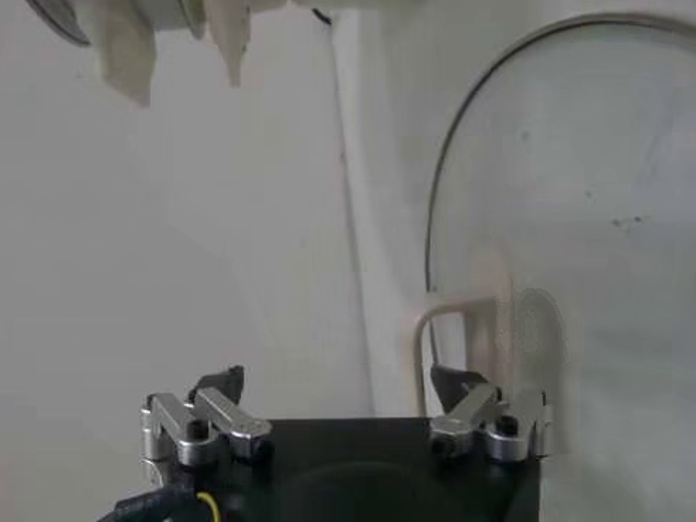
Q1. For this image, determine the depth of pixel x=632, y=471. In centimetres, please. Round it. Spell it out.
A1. eighteen centimetres

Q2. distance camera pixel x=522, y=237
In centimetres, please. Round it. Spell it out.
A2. twenty-three centimetres

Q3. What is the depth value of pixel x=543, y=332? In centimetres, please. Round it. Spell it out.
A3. twenty-three centimetres

